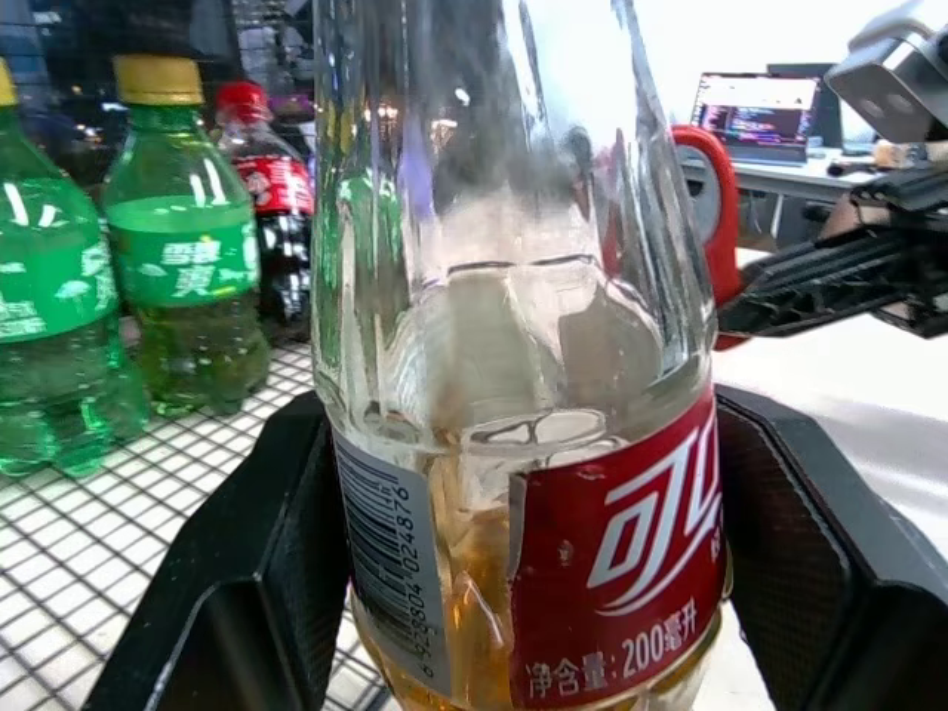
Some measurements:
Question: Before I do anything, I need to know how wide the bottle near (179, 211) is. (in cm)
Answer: About 6.1 cm

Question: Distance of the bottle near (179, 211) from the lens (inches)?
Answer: About 10.1 in

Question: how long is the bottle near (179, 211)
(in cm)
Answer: About 16.5 cm

